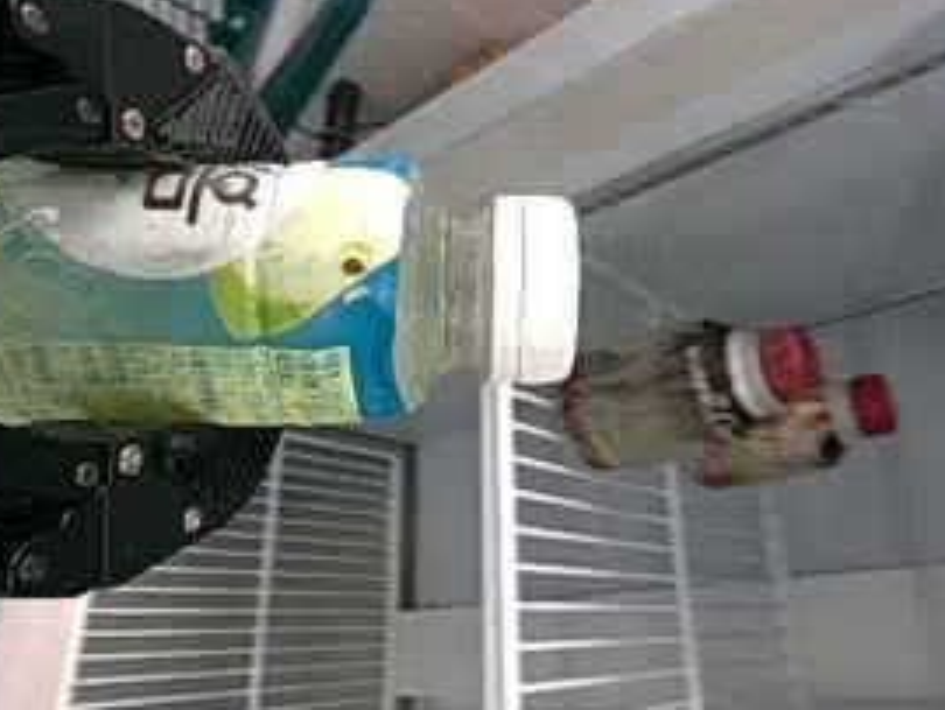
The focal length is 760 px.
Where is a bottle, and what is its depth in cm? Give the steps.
Location: (246, 295)
Opposite edges: (236, 171), (239, 426)
Span in the image = √((239 - 236)² + (426 - 171)²) = 255 px
Real span ≈ 5.1 cm
Distance from the camera = focal length × real span / span in the image = 760 × 5.1 / 255 = 15.2 cm
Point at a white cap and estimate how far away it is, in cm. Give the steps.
Location: (533, 246)
Opposite edges: (535, 197), (535, 382)
Span in the image = 382 - 197 = 185 px
Real span ≈ 4.0 cm
Distance from the camera = focal length × real span / span in the image = 760 × 4.0 / 185 = 16.4 cm
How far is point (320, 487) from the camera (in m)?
0.825
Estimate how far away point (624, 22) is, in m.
0.334
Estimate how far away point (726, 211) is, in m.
0.454
